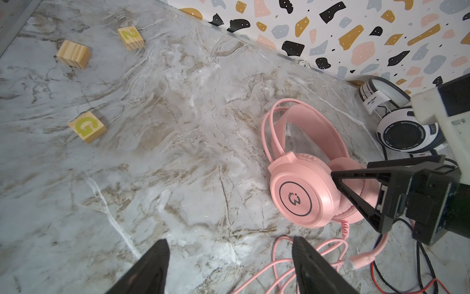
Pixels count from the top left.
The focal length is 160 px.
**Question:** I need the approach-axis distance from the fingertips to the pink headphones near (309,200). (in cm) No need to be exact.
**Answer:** 12cm forward.

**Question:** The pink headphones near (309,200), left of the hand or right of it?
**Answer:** Right for the pink headphones near (309,200).

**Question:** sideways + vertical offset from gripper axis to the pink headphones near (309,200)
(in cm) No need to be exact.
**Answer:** Move 11cm right and 7cm down.

